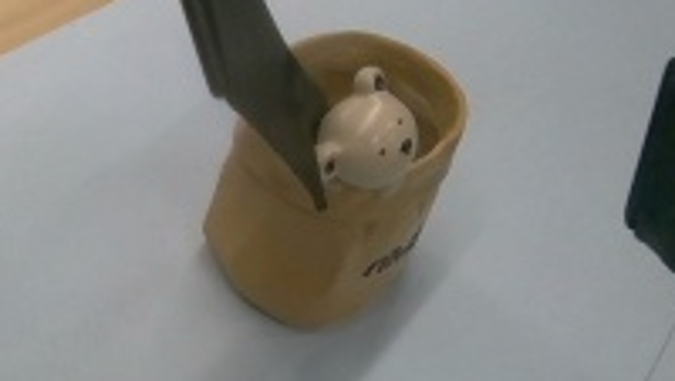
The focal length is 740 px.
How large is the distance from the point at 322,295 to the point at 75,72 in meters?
0.172

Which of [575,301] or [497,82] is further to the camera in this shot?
[497,82]

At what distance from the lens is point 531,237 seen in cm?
32.8

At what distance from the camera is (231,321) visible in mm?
266

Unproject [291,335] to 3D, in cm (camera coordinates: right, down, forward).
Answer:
(-1.7, 5.2, 26.9)

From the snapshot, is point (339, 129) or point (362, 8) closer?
point (339, 129)

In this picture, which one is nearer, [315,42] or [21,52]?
[315,42]

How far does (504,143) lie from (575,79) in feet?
0.253

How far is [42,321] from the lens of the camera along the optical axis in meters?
0.247

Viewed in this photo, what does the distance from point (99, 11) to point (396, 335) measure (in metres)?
0.225

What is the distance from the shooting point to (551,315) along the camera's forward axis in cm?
30.3

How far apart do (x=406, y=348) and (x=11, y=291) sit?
0.475 feet

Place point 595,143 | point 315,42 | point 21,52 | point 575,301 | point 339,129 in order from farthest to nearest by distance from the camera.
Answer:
point 595,143, point 21,52, point 575,301, point 315,42, point 339,129

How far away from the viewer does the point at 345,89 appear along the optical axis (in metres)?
0.276

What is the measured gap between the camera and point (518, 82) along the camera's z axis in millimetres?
403

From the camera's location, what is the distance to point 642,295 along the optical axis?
322 millimetres

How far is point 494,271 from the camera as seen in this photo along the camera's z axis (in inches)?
12.26

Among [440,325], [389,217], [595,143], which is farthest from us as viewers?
[595,143]

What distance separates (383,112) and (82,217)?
0.461 feet

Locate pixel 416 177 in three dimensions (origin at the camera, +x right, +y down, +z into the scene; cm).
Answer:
(2.3, -0.4, 23.0)

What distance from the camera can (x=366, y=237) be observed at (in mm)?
238

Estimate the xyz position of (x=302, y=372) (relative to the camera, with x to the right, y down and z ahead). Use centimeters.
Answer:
(-1.3, 6.3, 26.0)

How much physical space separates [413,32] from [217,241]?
202mm
